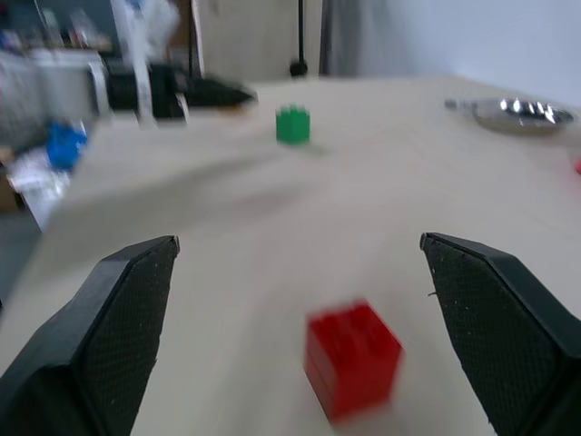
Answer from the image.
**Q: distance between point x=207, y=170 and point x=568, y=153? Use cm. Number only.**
44.3

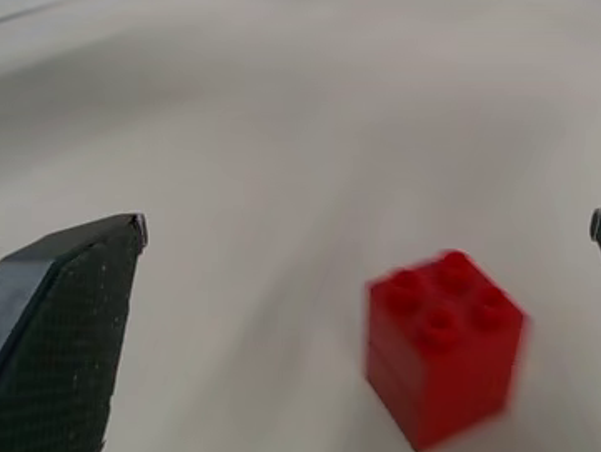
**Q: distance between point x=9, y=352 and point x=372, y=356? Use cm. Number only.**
13.2

